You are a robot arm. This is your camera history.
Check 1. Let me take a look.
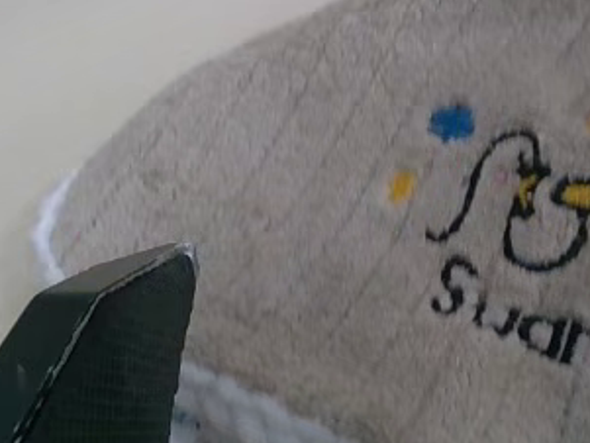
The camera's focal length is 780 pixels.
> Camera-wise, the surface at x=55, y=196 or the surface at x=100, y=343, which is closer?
the surface at x=100, y=343
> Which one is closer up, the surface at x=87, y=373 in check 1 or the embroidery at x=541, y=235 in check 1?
the surface at x=87, y=373 in check 1
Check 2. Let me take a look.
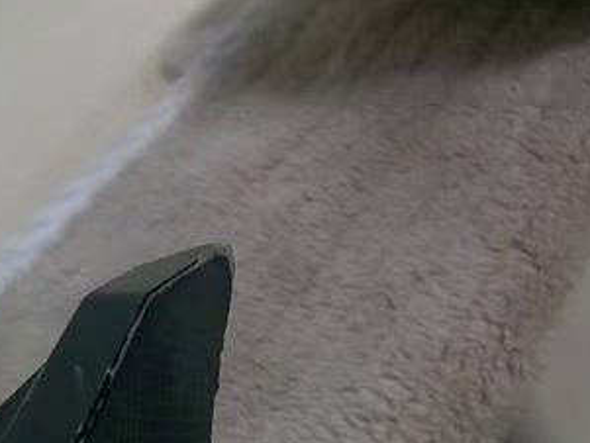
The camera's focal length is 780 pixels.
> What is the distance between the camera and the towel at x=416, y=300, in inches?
5.3 inches
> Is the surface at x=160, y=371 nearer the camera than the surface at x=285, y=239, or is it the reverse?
the surface at x=160, y=371
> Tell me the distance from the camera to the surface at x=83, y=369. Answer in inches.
2.8 inches
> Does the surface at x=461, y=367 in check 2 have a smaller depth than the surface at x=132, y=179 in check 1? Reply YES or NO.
YES
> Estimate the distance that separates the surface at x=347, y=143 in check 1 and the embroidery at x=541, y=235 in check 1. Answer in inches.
2.0 inches
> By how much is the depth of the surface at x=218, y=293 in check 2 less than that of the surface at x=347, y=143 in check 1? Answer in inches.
2.7 inches
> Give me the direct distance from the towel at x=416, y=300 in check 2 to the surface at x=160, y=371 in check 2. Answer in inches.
2.6 inches
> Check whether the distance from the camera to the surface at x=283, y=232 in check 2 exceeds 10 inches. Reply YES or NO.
NO
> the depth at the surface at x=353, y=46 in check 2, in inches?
7.6 inches
